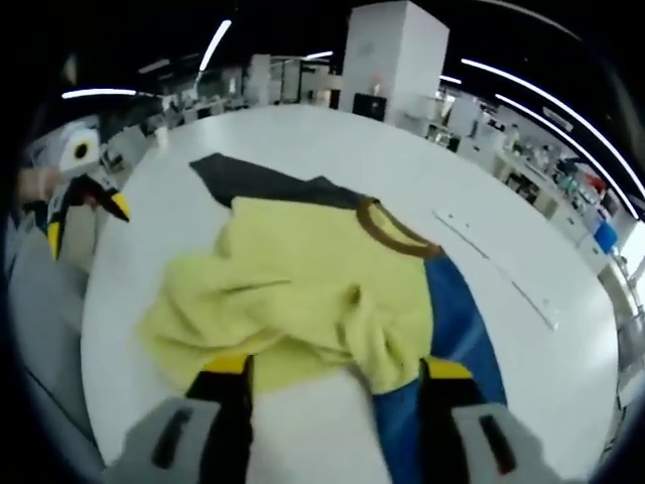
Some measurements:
Operator: Would the spot at (x=313, y=352) be more than 10cm from the camera in this shot?
Robot: Yes.
Operator: Tell me how far into the scene the blue template sheet near (x=459, y=333) sits, measured from the camera. (Unit: cm) Answer in a sentence.
Robot: The camera is 17.0cm from the blue template sheet near (x=459, y=333).
Operator: Depth estimate for the spot at (x=312, y=209), please. (Unit: cm) Tell me briefly.
Robot: Close to 28.7cm.
Operator: Quick check: how far is the spot at (x=313, y=352) from the blue template sheet near (x=459, y=333) in cm? Answer in a sentence.
Robot: It comes to 13.8cm.
Operator: how far apart the spot at (x=220, y=295) and the spot at (x=371, y=225)
(Unit: cm) Tell me briefly.
Robot: roughly 19.9cm
Operator: If I'm looking through this camera, how far away is the spot at (x=220, y=295) in cm? Tell me briefly.
Robot: 14.7cm from the camera.
Operator: How far apart are the spot at (x=312, y=209) and the spot at (x=393, y=337) in real space, point to point in cm? Answer in a sentence.
Robot: It's about 19.9cm.
Operator: Depth to the spot at (x=371, y=225), please. (Unit: cm) Answer in a sentence.
Robot: The depth is 27.0cm.
